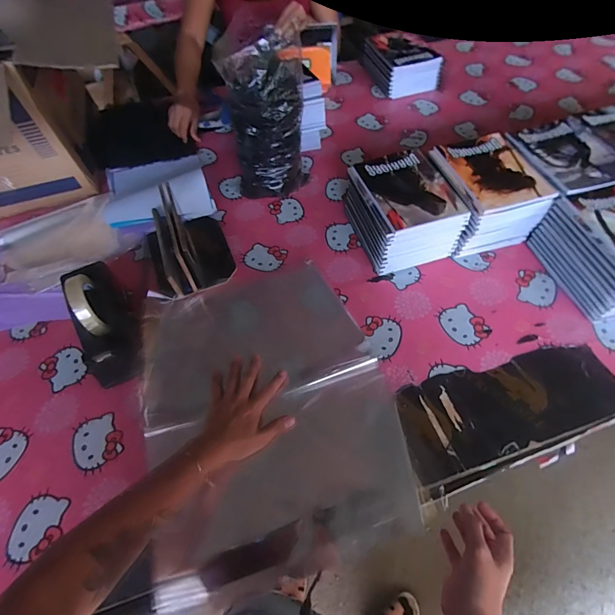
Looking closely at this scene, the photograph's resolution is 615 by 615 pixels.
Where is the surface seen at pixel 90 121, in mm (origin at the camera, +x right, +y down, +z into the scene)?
(-660, -567, 1085)

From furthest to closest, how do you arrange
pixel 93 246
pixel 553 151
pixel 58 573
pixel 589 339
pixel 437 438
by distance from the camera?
pixel 93 246
pixel 553 151
pixel 589 339
pixel 437 438
pixel 58 573

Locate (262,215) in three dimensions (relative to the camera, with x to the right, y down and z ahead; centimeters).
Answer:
(-10.6, -21.6, 83.7)

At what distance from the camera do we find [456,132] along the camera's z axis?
3.239ft

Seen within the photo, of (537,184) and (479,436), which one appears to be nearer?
(479,436)

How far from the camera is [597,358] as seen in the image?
1.980 feet

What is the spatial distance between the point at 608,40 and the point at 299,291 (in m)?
1.491

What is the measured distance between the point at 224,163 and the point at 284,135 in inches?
12.15

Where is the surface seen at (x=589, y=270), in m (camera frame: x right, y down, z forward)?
(0.495, -0.065, 0.626)

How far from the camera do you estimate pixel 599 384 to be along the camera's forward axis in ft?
1.896

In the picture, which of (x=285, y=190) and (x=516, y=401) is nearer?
(x=516, y=401)

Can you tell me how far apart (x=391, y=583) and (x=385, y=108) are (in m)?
1.492

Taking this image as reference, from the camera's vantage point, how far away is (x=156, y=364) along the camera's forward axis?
0.617 metres

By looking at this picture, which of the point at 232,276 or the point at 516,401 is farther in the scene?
the point at 232,276

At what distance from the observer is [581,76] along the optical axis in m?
1.123

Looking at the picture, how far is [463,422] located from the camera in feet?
1.837

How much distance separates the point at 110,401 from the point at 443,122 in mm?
1072

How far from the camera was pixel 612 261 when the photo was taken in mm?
583

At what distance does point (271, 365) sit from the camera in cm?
62.5

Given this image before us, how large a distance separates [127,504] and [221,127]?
3.219ft

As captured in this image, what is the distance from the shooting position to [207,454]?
1.607 ft

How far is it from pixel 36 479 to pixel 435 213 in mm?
781

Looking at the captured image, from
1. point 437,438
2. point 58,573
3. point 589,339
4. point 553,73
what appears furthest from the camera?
point 553,73
